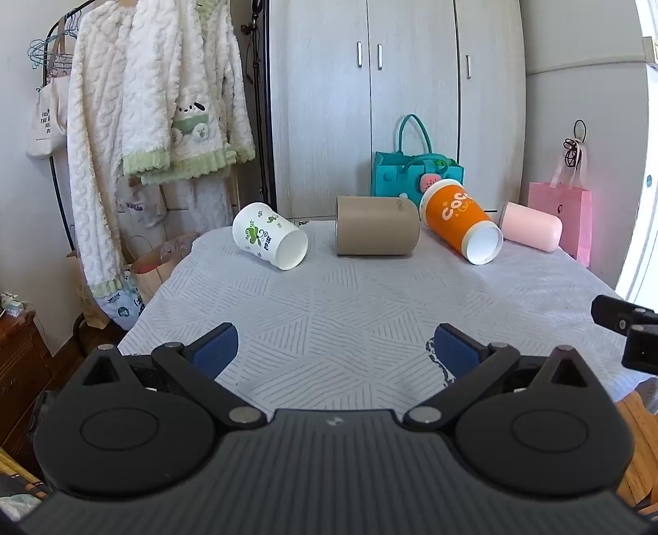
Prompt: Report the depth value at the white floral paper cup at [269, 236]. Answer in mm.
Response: Approx. 352 mm.

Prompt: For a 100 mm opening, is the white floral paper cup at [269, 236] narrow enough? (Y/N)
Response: Y.

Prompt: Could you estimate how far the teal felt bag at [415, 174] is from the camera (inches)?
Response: Approx. 35.3 in.

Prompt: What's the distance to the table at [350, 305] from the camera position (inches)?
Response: Approx. 11.9 in.

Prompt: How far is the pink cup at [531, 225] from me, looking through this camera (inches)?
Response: Approx. 16.3 in.

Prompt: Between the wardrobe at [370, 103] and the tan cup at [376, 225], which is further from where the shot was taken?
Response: The wardrobe.

